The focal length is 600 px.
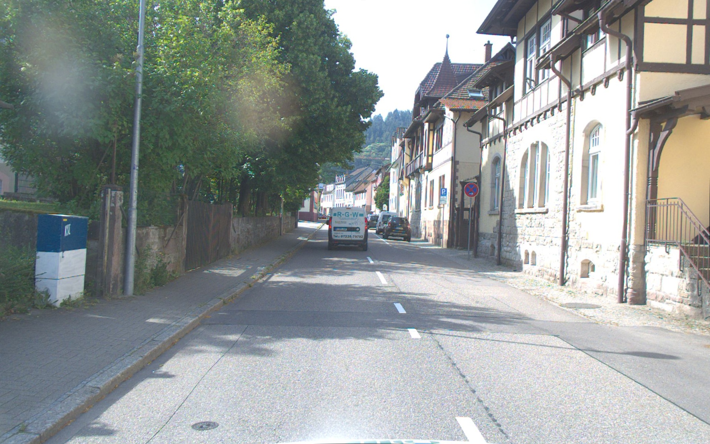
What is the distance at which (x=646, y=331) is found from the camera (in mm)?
9005

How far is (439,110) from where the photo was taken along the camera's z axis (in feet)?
120

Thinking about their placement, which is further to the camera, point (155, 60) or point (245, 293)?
point (155, 60)

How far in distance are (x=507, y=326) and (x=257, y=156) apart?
52.0ft

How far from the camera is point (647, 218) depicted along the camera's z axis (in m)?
11.9

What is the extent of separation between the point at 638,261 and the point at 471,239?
1975 centimetres

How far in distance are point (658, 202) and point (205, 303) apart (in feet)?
28.7

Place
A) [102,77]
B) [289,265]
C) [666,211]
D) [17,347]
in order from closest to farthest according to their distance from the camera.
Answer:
[17,347]
[102,77]
[666,211]
[289,265]

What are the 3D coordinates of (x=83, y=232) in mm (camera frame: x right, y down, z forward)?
(-4043, 189, 8687)

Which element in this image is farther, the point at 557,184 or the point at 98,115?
the point at 557,184

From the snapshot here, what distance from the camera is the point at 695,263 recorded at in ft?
33.8

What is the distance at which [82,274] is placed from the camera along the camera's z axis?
28.5 ft

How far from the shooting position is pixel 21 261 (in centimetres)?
806

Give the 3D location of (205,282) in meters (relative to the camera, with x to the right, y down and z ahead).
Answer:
(-3.03, 1.18, 11.65)

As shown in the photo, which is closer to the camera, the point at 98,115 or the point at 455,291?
the point at 98,115

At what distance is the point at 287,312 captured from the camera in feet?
30.2

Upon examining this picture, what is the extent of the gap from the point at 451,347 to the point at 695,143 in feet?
26.4

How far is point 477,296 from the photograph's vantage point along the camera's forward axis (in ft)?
39.0

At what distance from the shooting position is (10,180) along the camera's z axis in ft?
72.9

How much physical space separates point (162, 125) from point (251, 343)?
14.3 ft

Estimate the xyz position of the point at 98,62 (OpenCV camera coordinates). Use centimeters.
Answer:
(-392, -221, 891)

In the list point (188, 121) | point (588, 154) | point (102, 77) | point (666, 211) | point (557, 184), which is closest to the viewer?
point (102, 77)

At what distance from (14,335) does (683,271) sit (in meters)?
10.3
